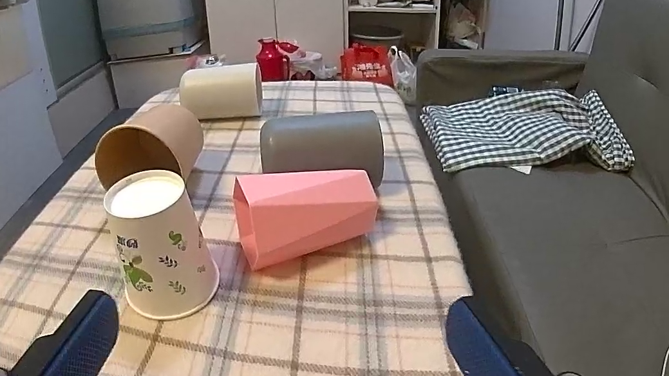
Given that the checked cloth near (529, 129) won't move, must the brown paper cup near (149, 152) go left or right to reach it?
right
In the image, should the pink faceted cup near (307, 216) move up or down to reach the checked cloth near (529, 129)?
up
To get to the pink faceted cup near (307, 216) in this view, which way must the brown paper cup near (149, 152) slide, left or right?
right
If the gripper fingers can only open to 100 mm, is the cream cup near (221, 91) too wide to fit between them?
no
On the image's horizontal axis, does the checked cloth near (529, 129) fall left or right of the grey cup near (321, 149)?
right
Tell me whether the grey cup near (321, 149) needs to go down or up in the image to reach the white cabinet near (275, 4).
up
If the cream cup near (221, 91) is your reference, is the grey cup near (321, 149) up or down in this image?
down
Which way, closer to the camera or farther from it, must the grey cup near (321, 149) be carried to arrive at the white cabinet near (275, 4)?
farther
